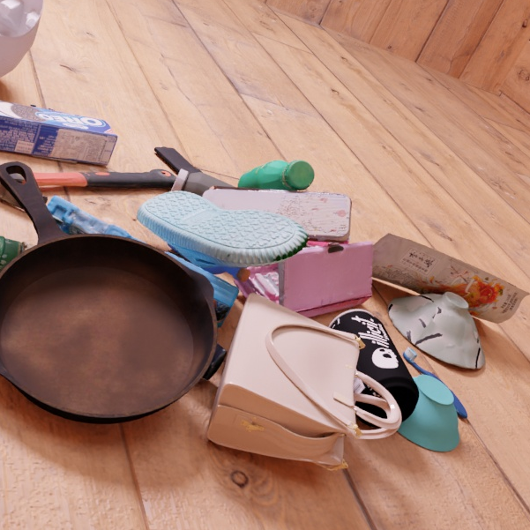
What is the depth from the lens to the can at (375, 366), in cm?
100.5
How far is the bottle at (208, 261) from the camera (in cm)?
108.9
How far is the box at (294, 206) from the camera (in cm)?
118.0
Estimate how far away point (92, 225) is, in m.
0.977
